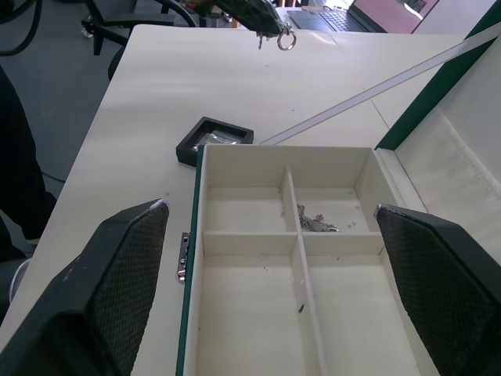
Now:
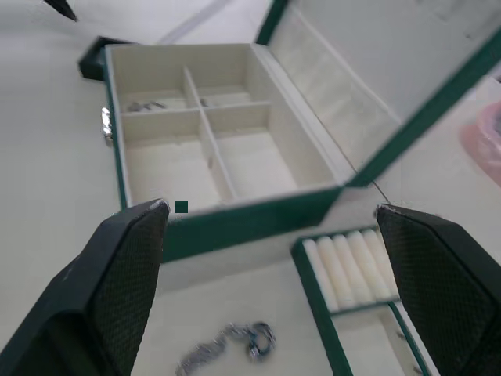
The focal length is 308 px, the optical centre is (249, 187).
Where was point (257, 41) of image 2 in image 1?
[382, 146]
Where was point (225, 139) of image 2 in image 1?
[324, 269]
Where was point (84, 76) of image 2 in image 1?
[181, 161]
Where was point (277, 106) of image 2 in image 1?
hidden
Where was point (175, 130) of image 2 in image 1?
[264, 251]
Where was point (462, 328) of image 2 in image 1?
on the gripper
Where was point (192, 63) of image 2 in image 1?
[297, 164]
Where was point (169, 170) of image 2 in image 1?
[248, 307]
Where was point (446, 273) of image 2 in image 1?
on the gripper
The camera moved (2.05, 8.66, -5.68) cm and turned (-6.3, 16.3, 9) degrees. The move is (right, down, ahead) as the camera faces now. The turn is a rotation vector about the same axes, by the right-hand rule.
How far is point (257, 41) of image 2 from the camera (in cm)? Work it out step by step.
Match in image 1: (382, 146)
Lens distortion: small
Corrected for the turn = (382, 146) rotated by (6.3, -16.3, -9) degrees = (279, 102)
Shift in y = 102 - 41 = 61 px
Pixels from centre = 102 - 187 = -85 px
Depth = (focal length · move down - pixels from centre · move ahead) / shift = (308 · 8.66 - (-85) · (-5.68)) / 61 = (2667.28 - 482.8) / 61 = 2184.48 / 61 = 35.8 cm
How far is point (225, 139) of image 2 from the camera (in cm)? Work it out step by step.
Match in image 1: (324, 269)
Lens distortion: small
Corrected for the turn = (324, 269) rotated by (6.3, -16.3, -9) degrees = (243, 226)
Shift in y = 226 - 139 = 87 px
Pixels from centre = 226 - 187 = 39 px
Depth = (focal length · move down - pixels from centre · move ahead) / shift = (308 · 8.66 - 39 · (-5.68)) / 87 = (2667.28 - (-221.52)) / 87 = 2888.8 / 87 = 33.2 cm
